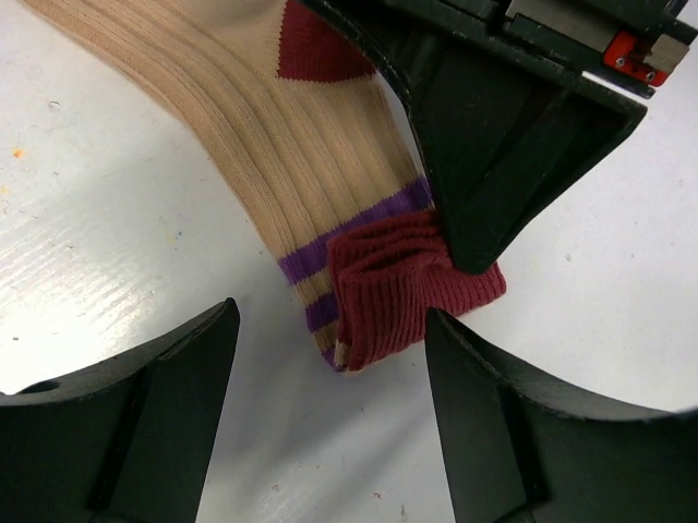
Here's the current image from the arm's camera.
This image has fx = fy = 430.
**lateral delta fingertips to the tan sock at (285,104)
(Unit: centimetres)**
Left 2.1 cm.

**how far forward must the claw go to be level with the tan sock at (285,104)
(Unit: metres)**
0.082 m.

